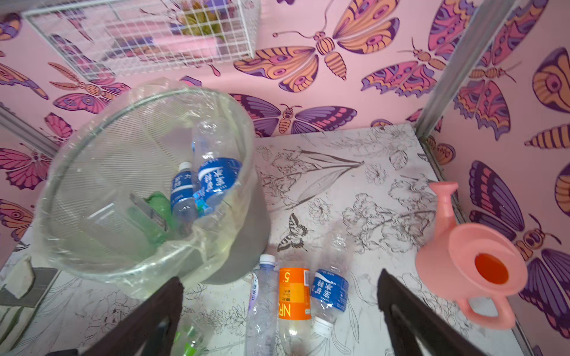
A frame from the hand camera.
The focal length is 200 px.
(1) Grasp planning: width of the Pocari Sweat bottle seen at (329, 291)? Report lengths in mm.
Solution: 57 millimetres.
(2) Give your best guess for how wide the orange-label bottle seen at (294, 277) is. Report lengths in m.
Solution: 0.054 metres.
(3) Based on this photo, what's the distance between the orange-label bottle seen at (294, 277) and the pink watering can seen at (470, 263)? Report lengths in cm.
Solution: 26.7 centimetres.
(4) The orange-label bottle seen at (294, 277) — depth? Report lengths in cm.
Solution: 36.2 centimetres.
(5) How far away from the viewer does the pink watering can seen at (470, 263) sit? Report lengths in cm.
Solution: 29.3 centimetres.
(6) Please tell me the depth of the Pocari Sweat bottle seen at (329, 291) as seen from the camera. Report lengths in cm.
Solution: 34.5 centimetres.
